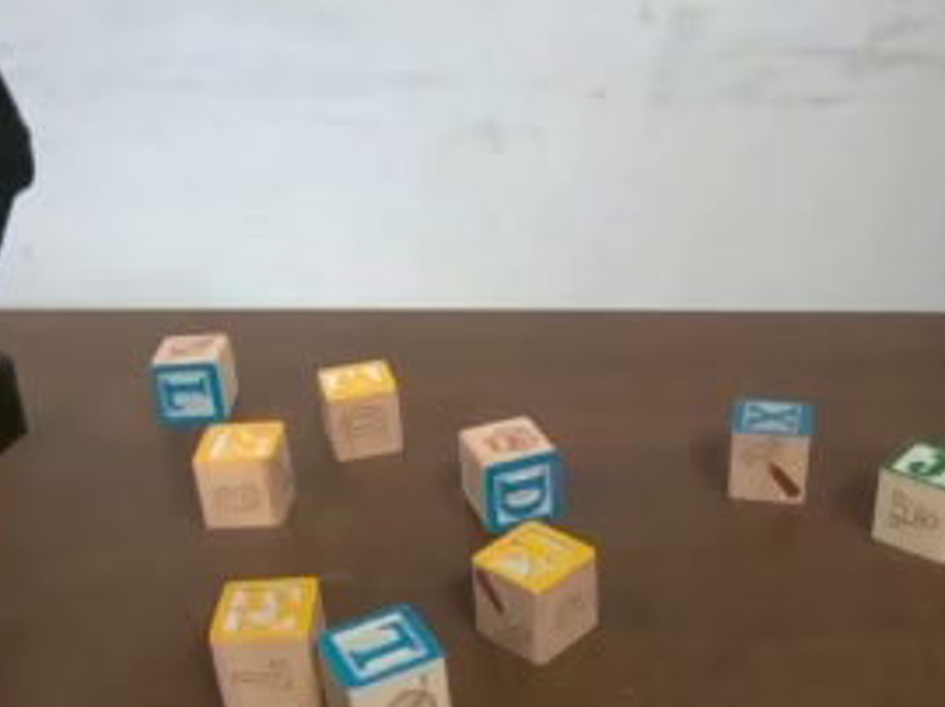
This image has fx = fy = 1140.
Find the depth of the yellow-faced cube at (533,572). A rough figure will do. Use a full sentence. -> The yellow-faced cube at (533,572) lies at roughly 0.37 m from the camera.
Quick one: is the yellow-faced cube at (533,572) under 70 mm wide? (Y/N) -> Y
